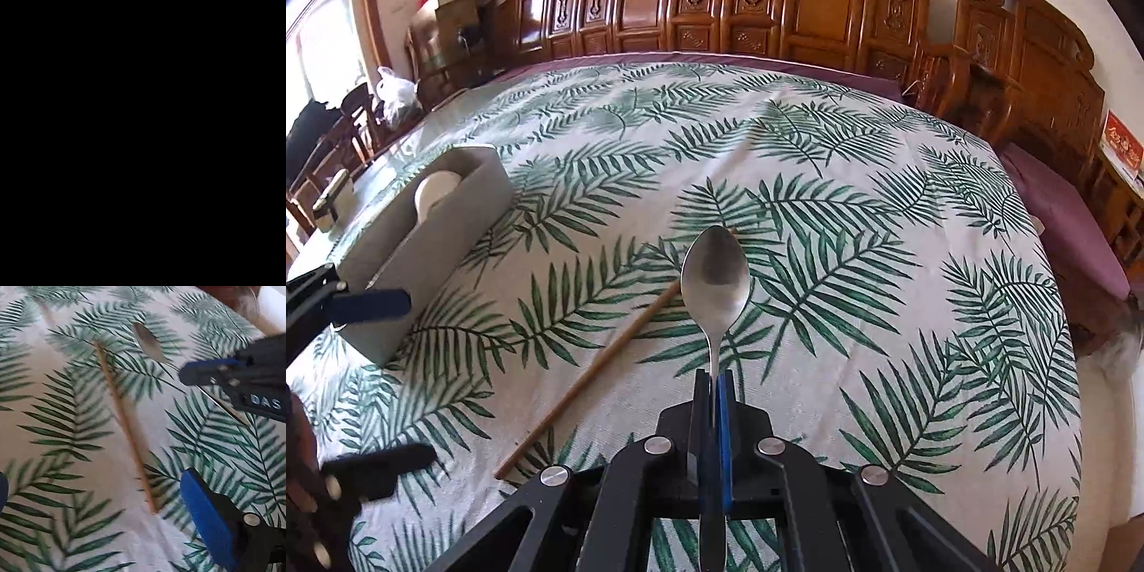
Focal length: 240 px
What margin of depth does the spot at pixel (256,300) have over the spot at pixel (248,493)? Report lengths in inches. Tell me briefly. Just about 48.5 inches.
Camera-wise, the spot at pixel (113,537) or the spot at pixel (214,450), which is closer? Tell me briefly. That would be the spot at pixel (113,537).
Checking: how far is the spot at pixel (23,376) from my camera right now? Report lengths in inches. Tell me briefly. That's 8.5 inches.
The spot at pixel (33,329) is how far from the camera? Report lengths in inches. Tell me briefly. Its depth is about 10.4 inches.
Estimate how far from the lens the spot at pixel (164,347) is. Report lengths in inches. Tell me briefly. About 11.2 inches from the camera.
